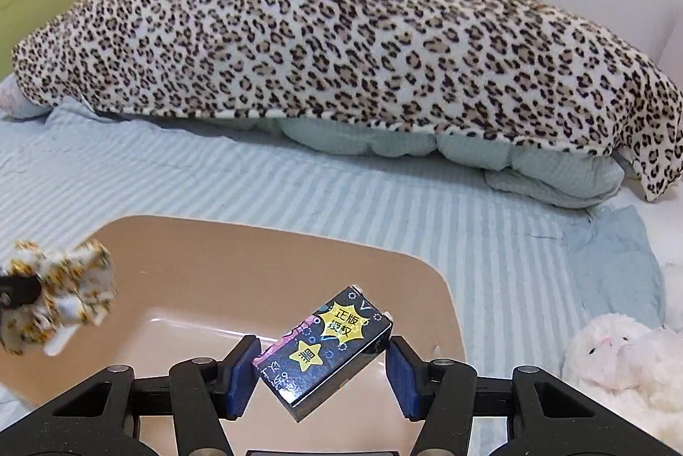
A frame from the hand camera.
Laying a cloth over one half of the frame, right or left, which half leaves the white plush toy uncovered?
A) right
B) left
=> B
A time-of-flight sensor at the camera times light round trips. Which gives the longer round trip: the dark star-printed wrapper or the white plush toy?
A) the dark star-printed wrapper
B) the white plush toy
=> B
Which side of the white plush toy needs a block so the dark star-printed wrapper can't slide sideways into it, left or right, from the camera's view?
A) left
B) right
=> A
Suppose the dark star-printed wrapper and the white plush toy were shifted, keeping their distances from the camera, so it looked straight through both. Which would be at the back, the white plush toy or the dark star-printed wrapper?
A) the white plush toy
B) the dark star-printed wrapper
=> A
